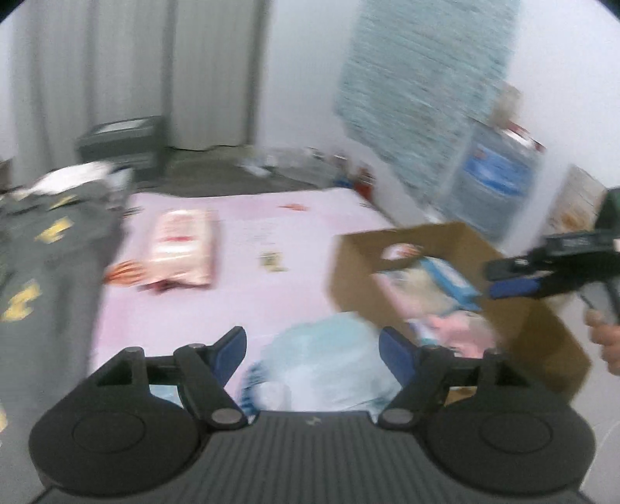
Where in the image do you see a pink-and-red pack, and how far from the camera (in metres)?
(182, 248), 0.432 metres

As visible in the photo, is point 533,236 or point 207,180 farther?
point 207,180

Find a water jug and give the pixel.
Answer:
(492, 175)

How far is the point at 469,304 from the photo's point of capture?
44.2cm

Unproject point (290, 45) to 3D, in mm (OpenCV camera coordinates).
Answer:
(-147, -1478, 1516)

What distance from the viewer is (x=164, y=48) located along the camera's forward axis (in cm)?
144.1

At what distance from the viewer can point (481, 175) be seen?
72.8cm

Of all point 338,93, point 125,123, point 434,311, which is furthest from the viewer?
point 338,93

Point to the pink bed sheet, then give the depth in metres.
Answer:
(240,295), 0.446 metres

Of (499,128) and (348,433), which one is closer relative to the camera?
(348,433)

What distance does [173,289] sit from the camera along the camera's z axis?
16.86 inches

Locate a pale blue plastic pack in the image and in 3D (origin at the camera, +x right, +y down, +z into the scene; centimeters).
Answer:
(322, 365), at (0.9, 9.1, 25.5)

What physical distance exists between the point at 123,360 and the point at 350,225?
0.60 meters

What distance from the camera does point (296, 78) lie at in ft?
5.56

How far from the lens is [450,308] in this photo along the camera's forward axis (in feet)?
1.46

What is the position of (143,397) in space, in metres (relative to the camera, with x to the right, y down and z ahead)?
(-0.044, 0.034, 0.060)

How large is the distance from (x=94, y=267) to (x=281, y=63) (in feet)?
6.08

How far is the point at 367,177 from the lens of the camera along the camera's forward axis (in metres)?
1.72

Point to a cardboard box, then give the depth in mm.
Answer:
(349, 271), 389 mm

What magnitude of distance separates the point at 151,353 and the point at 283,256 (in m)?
0.29

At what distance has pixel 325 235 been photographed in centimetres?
60.3

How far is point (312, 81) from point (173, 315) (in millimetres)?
1921
